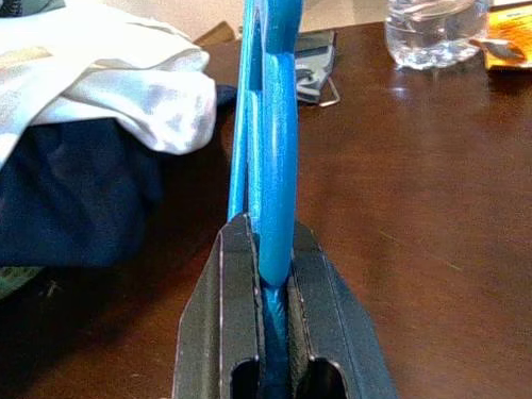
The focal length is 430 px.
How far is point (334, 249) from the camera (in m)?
0.27
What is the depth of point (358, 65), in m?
0.45
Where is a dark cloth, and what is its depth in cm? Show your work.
Pixel: (70, 200)
Endpoints: (51, 125), (52, 265)
Size in the image = √((52 − 51)² + (265 − 125)²) = 140 px
True size ≈ 8.4 cm
Depth = focal length × true size ÷ size in the image = 430 × 8.4 ÷ 140 = 25.8 cm
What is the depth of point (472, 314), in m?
0.21
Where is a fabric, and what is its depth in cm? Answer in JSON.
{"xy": [63, 65], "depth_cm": 23.3}
